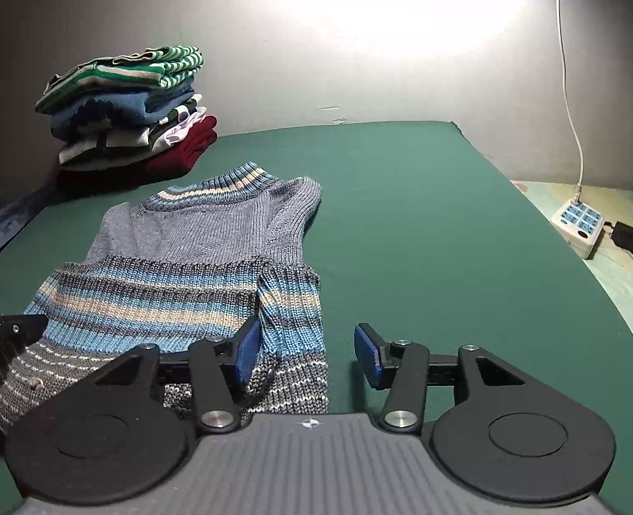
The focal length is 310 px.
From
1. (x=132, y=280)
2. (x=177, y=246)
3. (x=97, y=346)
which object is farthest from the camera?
(x=177, y=246)

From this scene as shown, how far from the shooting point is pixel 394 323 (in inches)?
7.47

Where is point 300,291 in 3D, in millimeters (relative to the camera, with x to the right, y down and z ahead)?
(-9, 19, 171)

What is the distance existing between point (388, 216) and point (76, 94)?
1.590 ft

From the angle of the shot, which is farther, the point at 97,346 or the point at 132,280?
the point at 132,280

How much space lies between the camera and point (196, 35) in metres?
0.458

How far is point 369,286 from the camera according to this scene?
21.9 cm

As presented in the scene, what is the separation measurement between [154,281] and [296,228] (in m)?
0.116

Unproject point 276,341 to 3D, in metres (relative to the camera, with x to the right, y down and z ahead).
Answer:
(-0.019, 0.041, 0.150)

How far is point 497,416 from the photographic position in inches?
2.00

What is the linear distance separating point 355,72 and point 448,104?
20.1cm

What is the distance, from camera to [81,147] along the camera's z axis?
0.366 meters

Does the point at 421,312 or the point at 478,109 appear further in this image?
the point at 478,109

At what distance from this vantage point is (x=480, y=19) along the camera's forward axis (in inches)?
16.58

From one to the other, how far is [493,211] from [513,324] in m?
0.154

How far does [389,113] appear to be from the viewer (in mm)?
564

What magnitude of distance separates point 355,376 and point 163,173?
0.403 meters

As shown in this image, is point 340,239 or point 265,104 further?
point 265,104

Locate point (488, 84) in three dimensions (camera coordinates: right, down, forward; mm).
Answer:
(361, -358, 507)

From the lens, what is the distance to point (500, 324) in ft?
0.581

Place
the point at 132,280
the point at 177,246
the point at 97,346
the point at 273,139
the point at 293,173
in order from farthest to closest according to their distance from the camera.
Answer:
1. the point at 273,139
2. the point at 293,173
3. the point at 177,246
4. the point at 132,280
5. the point at 97,346

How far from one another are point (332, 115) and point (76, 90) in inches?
18.44

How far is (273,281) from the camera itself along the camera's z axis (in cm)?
17.4
